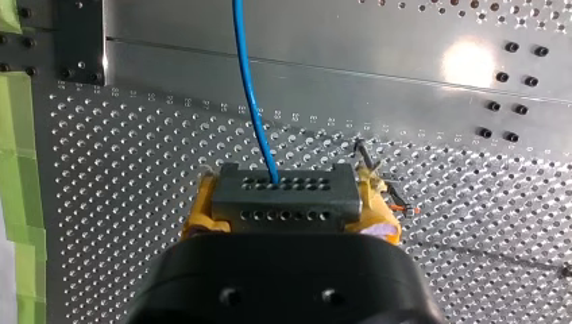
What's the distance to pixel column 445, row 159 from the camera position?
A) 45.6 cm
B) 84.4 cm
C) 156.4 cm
A) 45.6 cm
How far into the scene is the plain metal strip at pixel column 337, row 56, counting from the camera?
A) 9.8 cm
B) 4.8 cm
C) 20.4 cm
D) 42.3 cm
D) 42.3 cm
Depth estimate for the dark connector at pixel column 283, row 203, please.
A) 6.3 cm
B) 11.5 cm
B) 11.5 cm
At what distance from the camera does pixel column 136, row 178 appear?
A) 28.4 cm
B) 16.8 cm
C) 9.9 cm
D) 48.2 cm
D) 48.2 cm
